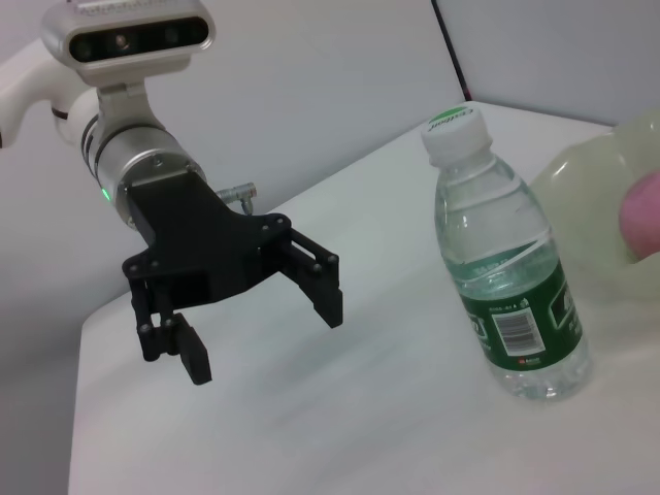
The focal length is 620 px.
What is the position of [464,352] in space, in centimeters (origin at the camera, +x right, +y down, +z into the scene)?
(9.0, 7.3, 44.0)

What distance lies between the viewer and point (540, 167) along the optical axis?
2.054 ft

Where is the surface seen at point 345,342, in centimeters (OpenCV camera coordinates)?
(0.7, 7.7, 51.2)

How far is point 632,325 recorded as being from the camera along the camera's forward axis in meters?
0.394

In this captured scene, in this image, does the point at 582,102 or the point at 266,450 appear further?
the point at 582,102

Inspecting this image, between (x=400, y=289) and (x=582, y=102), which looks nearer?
(x=400, y=289)

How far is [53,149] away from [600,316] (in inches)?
25.74

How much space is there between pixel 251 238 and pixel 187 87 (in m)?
0.545

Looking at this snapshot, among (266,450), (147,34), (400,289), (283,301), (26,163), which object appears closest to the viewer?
(147,34)

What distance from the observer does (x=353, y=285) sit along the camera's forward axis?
0.589m

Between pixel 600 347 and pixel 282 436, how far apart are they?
223mm

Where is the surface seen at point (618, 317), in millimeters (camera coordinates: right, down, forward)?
(181, 44, 405)

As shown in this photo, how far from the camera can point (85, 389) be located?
646 mm

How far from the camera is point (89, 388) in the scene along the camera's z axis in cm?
64.4

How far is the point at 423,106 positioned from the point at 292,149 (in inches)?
7.76

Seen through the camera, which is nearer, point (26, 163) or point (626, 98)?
point (626, 98)

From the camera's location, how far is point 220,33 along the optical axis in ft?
2.573

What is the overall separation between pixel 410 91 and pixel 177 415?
0.554 m

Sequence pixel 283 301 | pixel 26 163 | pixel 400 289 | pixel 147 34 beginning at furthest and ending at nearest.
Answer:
pixel 26 163 > pixel 283 301 > pixel 400 289 > pixel 147 34

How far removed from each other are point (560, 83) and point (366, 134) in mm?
283

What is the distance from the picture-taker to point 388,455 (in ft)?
1.270

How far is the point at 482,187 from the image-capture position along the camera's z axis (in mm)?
321

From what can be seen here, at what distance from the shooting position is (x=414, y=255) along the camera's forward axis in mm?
588
